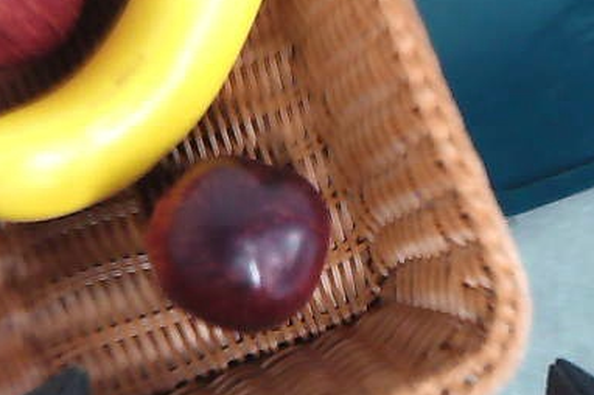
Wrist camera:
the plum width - 59 mm
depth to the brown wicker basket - 250 mm
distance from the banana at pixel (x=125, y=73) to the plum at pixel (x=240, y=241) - 72 mm
